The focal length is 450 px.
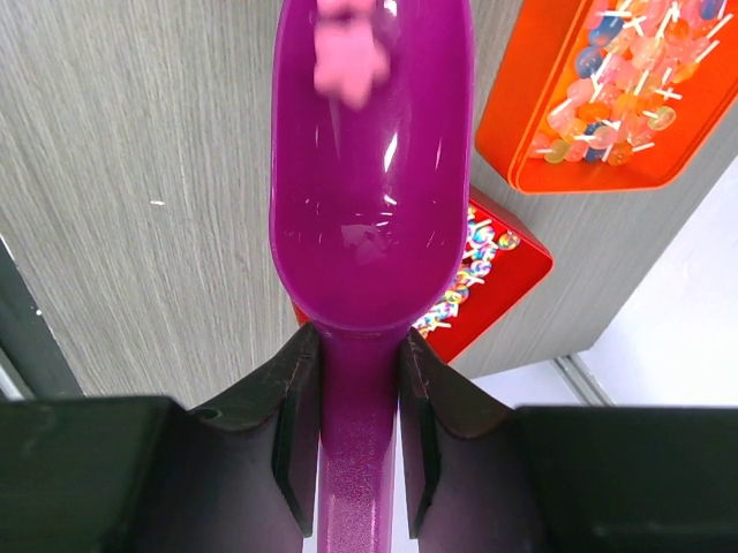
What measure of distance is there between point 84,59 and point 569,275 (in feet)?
1.73

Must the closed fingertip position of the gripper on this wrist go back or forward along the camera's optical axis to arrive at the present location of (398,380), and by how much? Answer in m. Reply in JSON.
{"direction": "back", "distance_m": 0.022}

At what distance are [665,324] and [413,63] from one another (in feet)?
2.15

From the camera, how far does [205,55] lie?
0.839 feet

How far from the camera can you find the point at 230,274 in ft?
1.23

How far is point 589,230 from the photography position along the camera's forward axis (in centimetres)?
51.0

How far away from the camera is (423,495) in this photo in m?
0.08

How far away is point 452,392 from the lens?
0.09 m

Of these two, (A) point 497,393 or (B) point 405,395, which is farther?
(A) point 497,393

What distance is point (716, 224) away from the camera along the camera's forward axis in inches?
21.28

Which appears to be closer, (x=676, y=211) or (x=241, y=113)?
(x=241, y=113)

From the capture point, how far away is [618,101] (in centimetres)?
37.1

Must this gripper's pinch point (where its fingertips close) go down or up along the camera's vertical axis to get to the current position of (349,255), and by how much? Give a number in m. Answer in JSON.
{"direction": "up", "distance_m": 0.024}

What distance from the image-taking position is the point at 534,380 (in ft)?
2.46

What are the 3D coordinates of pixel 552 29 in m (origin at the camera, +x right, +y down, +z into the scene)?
(0.113, -0.153, 0.277)

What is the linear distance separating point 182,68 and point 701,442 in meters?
0.29

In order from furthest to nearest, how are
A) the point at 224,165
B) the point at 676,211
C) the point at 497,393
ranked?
the point at 497,393 > the point at 676,211 > the point at 224,165

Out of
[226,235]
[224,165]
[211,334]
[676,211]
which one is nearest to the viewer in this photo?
[224,165]

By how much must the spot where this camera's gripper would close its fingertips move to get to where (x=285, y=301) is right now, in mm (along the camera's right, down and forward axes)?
(-76, 5, 269)

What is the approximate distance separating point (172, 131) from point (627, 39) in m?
0.33

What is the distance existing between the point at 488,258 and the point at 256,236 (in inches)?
9.22

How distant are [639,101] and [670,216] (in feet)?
0.77

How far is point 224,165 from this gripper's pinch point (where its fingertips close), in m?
0.21

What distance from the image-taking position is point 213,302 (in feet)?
1.27

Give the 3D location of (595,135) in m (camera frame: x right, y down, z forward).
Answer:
(0.194, -0.122, 0.387)

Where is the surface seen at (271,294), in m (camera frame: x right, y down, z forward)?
(-0.089, 0.016, 0.406)
